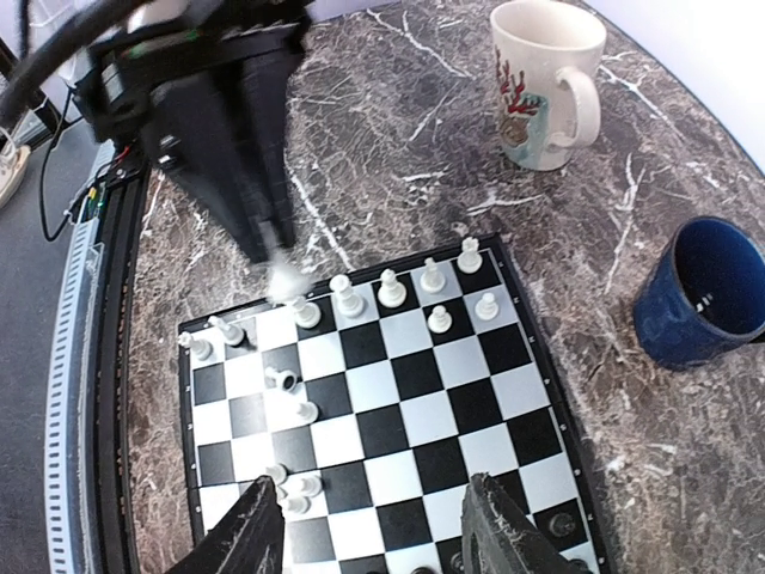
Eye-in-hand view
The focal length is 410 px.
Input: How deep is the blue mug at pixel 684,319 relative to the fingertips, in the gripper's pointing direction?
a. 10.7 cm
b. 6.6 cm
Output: a.
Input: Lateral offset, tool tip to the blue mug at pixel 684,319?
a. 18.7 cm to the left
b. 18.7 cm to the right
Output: b.
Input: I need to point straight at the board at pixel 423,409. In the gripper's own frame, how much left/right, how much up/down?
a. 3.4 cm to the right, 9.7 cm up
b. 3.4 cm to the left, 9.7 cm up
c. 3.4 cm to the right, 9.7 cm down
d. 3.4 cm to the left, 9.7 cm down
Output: c.
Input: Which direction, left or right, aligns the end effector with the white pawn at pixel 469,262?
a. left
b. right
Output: b.
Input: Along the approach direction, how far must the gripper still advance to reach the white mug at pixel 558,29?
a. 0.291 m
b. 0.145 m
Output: a.
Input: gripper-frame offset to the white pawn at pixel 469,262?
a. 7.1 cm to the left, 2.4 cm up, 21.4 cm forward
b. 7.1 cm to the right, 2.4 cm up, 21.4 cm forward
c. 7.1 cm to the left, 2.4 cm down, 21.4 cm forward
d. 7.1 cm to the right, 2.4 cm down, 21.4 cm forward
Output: d.
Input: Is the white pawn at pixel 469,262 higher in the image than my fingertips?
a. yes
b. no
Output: a.
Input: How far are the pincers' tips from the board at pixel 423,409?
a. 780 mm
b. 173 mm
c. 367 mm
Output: b.
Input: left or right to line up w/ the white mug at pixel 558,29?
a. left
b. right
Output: b.
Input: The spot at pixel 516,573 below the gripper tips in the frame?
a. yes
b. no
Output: a.
